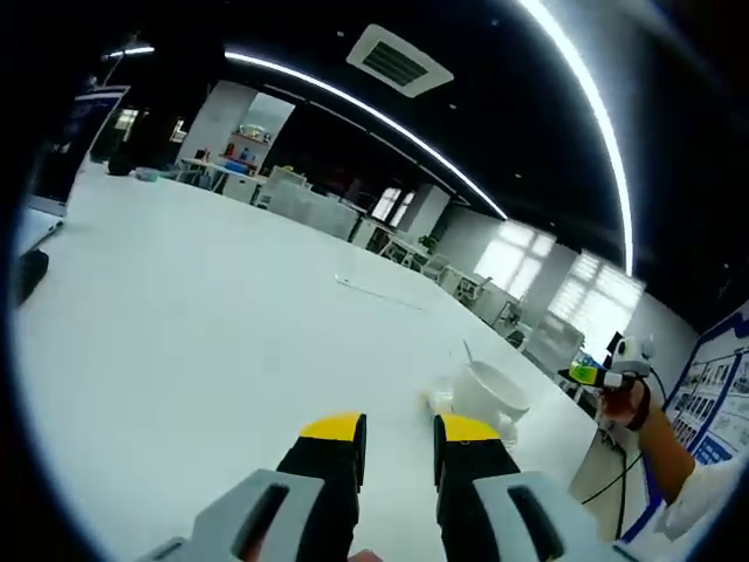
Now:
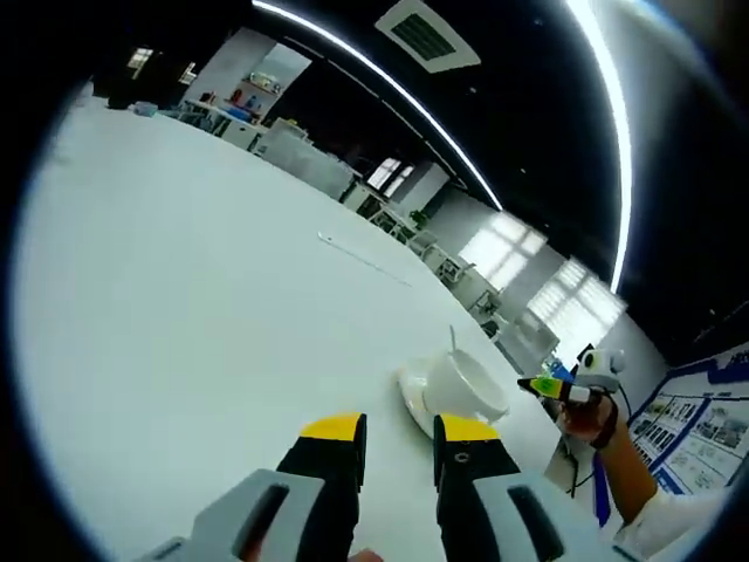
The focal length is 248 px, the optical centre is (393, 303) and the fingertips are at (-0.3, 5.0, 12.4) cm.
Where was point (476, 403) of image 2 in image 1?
[499, 405]
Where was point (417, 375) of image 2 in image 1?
[441, 390]
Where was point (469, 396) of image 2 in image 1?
[492, 400]
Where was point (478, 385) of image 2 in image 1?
[498, 389]
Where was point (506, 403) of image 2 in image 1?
[527, 402]
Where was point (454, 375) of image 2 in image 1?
[475, 384]
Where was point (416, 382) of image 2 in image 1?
[442, 397]
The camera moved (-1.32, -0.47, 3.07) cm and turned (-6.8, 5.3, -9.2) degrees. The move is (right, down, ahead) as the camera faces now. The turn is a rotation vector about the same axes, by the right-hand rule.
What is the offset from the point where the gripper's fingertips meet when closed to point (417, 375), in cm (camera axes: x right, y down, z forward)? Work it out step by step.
Same point in image 1: (441, 390)
Lens distortion: too large to triangulate
Depth by eye ≈ 29.7 cm
Right of the camera ≈ 3.0 cm
Down from the camera ≈ 8.8 cm
Offset = (right, down, depth) - fingertips = (3.0, 8.8, 29.7) - (-0.3, 5.0, 12.4) = (3.3, 3.8, 17.3) cm
Between the fingers? no
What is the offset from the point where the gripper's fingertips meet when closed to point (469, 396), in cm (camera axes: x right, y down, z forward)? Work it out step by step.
Same point in image 1: (492, 400)
Lens distortion: too large to triangulate
Depth by eye ≈ 22.0 cm
Right of the camera ≈ 7.4 cm
Down from the camera ≈ 9.0 cm
Offset = (right, down, depth) - fingertips = (7.4, 9.0, 22.0) - (-0.3, 5.0, 12.4) = (7.7, 4.0, 9.6) cm
Between the fingers? no
